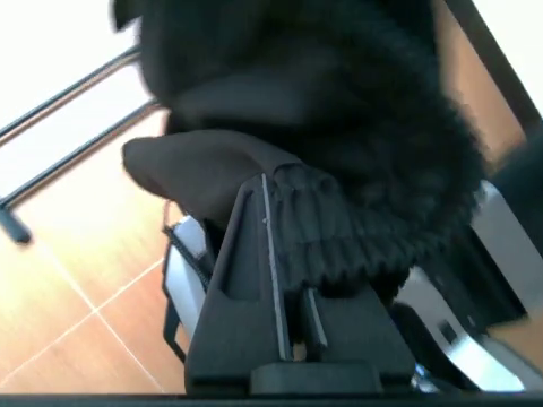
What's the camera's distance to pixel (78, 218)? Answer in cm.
approximately 106cm
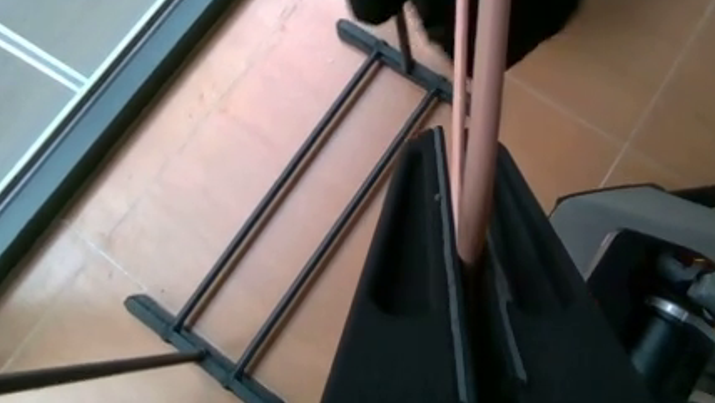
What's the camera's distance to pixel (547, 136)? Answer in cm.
approximately 114cm
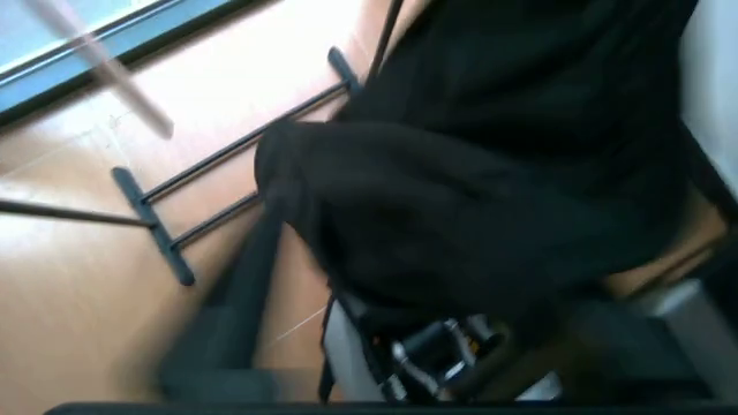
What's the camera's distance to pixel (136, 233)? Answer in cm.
approximately 112cm
